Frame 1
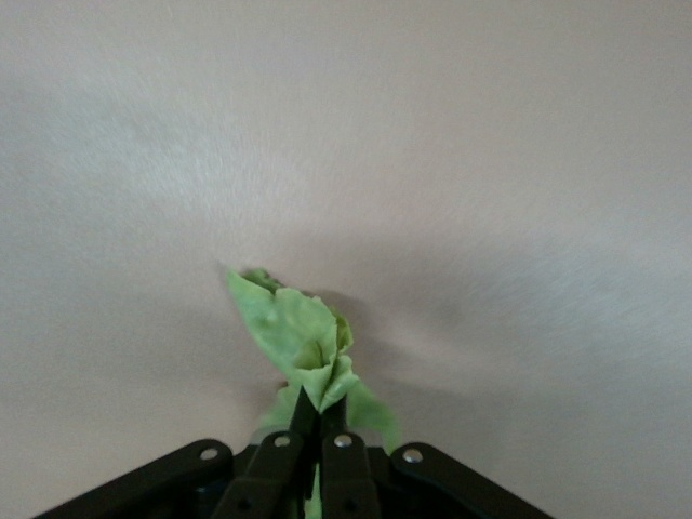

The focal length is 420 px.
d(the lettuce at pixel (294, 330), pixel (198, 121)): 10 centimeters
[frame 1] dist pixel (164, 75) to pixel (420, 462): 18 centimeters
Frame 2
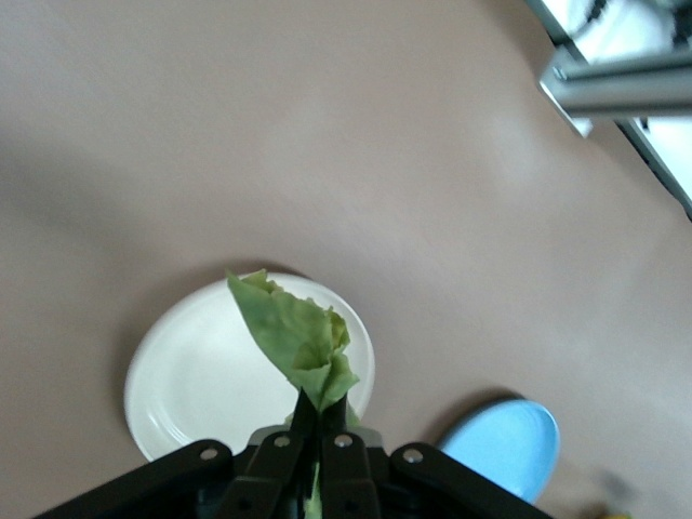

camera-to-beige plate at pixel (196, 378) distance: 33 centimeters
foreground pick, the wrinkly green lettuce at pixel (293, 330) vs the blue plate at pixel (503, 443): the wrinkly green lettuce
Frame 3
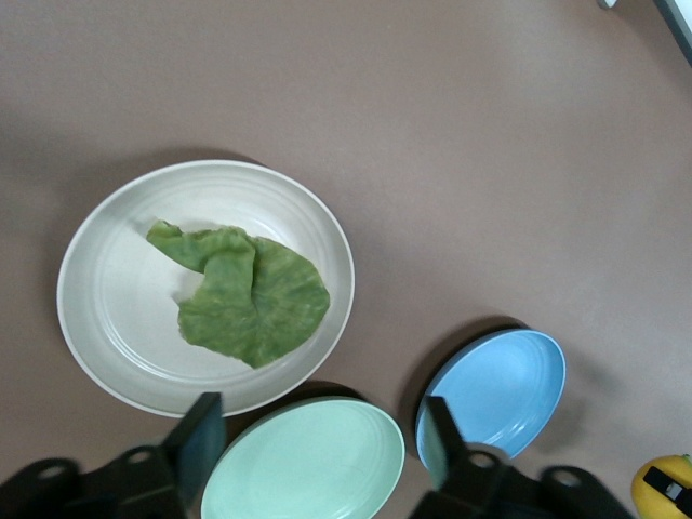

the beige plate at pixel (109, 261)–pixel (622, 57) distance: 46 centimeters
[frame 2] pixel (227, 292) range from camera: 32 centimeters
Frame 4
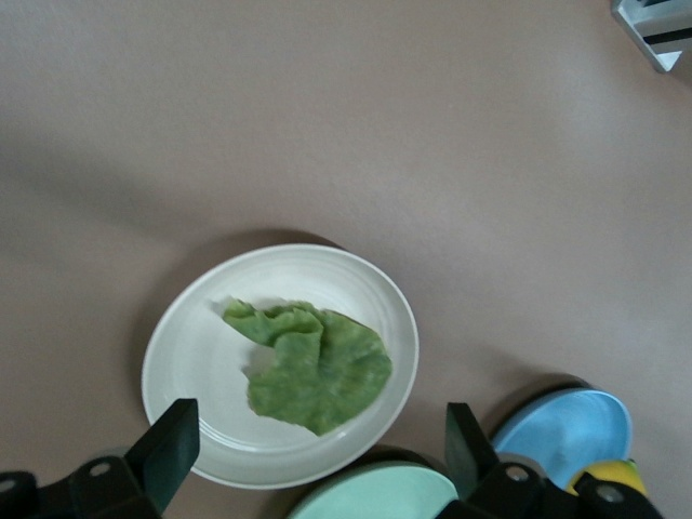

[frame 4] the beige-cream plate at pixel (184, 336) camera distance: 28 centimeters
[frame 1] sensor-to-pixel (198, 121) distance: 18 centimeters
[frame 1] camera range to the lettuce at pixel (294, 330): 16 centimeters
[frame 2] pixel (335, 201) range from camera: 34 centimeters
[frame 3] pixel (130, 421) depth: 33 centimeters
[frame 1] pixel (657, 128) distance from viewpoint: 18 centimeters
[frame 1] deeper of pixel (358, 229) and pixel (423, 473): pixel (358, 229)
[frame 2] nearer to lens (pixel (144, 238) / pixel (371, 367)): pixel (144, 238)
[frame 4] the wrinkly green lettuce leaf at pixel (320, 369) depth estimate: 31 centimeters
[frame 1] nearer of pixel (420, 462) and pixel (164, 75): pixel (420, 462)
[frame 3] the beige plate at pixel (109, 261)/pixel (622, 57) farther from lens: pixel (622, 57)
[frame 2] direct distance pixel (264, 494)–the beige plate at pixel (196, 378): 27 centimeters
